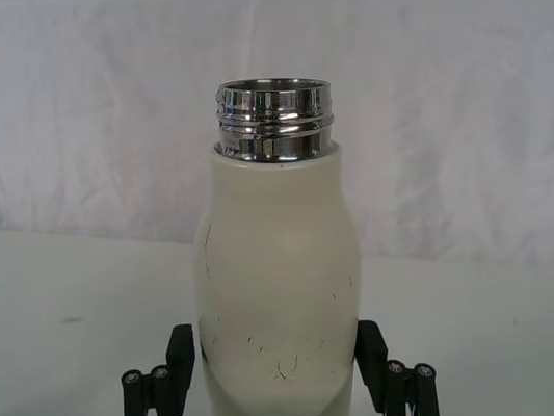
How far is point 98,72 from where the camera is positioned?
51.6 cm

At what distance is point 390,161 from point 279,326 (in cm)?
40.2

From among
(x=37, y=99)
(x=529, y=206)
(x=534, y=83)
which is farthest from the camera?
(x=37, y=99)

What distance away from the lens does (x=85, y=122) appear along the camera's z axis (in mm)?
545

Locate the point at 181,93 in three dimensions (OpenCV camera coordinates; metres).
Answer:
(-0.120, -0.144, 0.507)

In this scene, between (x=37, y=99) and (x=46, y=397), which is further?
(x=37, y=99)

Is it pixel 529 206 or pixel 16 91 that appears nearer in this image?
pixel 529 206

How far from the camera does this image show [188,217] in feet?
1.89

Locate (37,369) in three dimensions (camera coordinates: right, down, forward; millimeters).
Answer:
(-192, 130, 320)

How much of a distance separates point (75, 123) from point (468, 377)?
0.54 metres

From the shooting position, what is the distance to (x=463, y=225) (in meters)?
0.52

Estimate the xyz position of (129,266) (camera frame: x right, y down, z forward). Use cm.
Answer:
(-17.1, 6.8, 46.6)

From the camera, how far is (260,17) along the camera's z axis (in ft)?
1.52

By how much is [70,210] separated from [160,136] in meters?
0.20

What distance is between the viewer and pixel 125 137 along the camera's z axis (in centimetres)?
54.4

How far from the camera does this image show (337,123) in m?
0.50

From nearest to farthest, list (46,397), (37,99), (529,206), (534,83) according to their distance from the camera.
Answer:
(46,397)
(534,83)
(529,206)
(37,99)

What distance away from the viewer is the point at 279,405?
151mm

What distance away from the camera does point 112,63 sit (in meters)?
0.51

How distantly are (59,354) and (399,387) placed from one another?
0.30m

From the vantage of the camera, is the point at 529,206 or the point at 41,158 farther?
the point at 41,158

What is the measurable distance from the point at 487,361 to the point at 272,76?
36.2cm

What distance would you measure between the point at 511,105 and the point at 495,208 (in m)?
0.12
